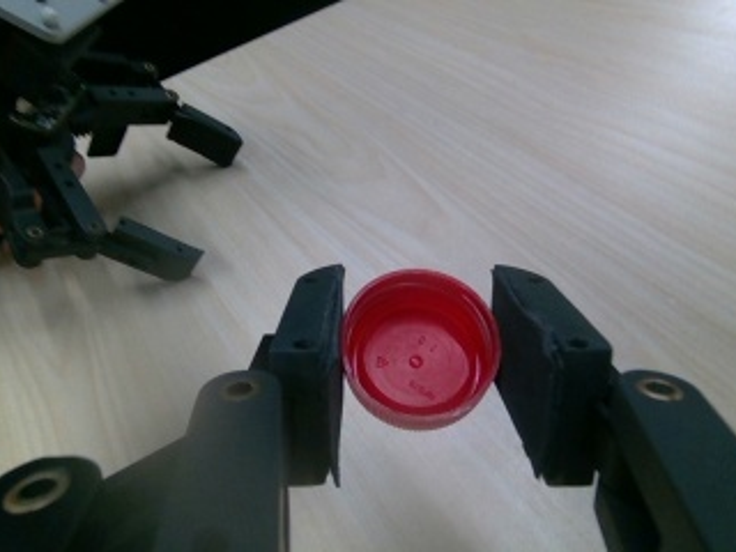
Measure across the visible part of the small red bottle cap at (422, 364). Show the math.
True size: about 2.9 cm
Endpoints: (422, 270), (422, 428)
Size in the image = 428 - 270 = 158 px
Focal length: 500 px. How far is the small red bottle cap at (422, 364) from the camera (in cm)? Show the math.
Depth = focal length * true size / size in the image = 500 * 2.9 / 158 = 9.2 cm
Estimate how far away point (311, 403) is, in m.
0.074
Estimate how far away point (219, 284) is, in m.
0.247
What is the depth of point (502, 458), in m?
0.169
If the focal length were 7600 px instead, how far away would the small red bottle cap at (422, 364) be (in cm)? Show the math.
Depth = focal length * true size / size in the image = 7600 * 2.9 / 158 = 139.5 cm
